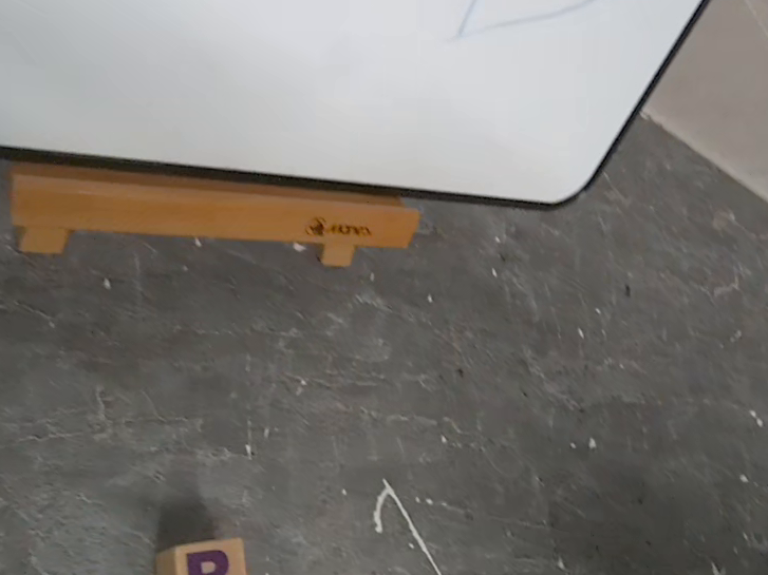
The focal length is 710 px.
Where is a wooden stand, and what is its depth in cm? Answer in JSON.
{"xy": [67, 198], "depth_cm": 27.8}
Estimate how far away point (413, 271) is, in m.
0.420
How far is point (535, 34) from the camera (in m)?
0.324
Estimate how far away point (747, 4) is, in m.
0.517
